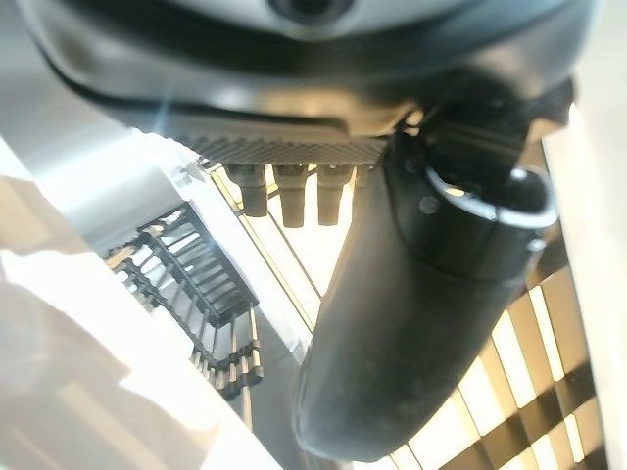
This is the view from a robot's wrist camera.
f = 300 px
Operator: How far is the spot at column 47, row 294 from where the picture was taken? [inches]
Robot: 3.5 in
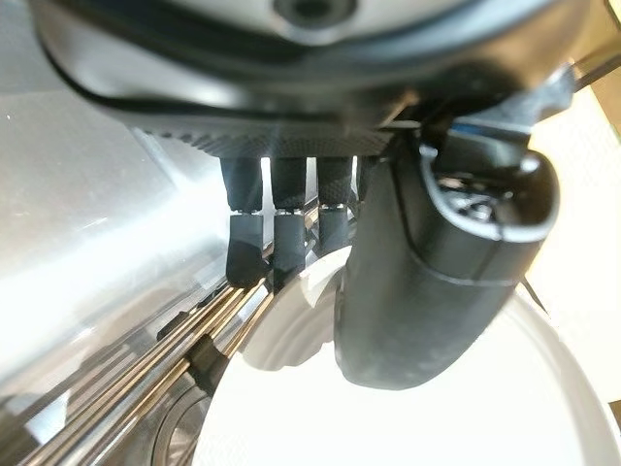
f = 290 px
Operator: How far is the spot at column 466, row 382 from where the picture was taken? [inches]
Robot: 5.7 in
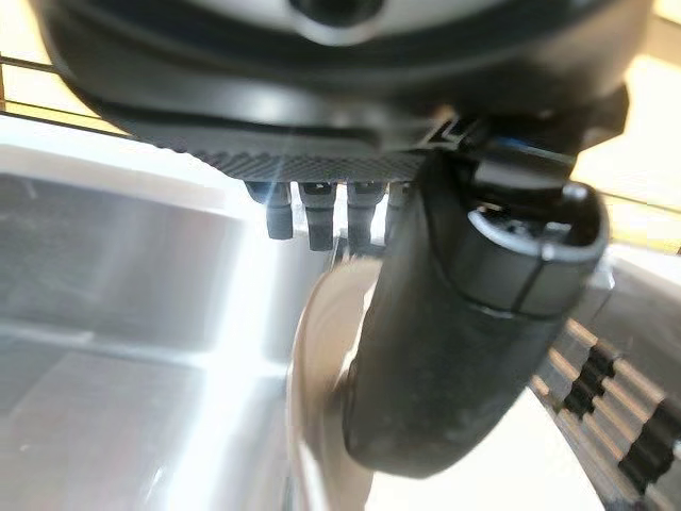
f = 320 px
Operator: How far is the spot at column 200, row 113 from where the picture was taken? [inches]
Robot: 2.1 in
